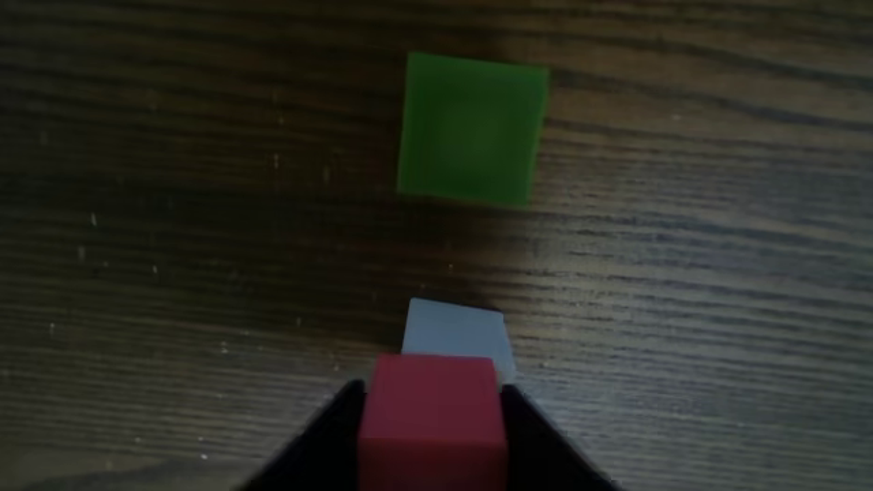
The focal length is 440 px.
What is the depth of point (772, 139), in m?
0.108
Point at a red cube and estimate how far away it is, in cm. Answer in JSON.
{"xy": [428, 408], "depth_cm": 8.0}
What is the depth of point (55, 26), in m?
0.104
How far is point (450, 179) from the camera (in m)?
0.086
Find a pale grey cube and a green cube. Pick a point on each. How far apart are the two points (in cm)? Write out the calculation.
Pale grey cube: pixel (459, 334), depth ≈ 11.1 cm
Green cube: pixel (472, 128), depth ≈ 8.2 cm
Difference in the image plane ≈ 4.4 cm
Depth difference = 11.1 - 8.2 = 2.9 cm
Distance = √(difference in the image plane² + depth difference²) = √(4.4² + 2.9²) = 5.3 cm
